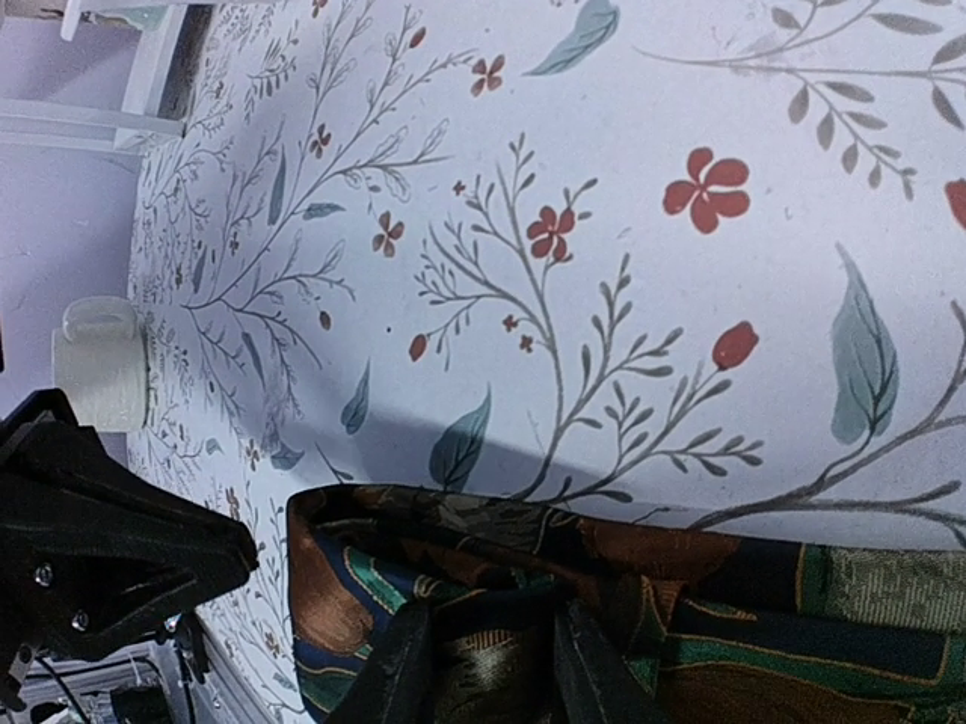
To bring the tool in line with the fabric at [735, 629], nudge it right.
